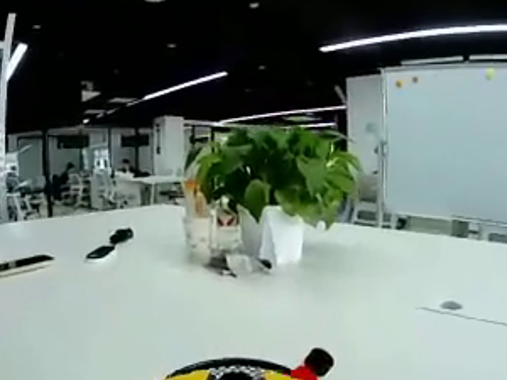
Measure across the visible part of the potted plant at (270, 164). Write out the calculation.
True span ≈ 25.3 cm
Edge pixels: (241, 127), (317, 222)
Apparent span = √((317 − 241)² + (222 − 127)²) = 122 px
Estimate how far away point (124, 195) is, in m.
5.809
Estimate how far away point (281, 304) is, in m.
0.541
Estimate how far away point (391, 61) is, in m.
4.462
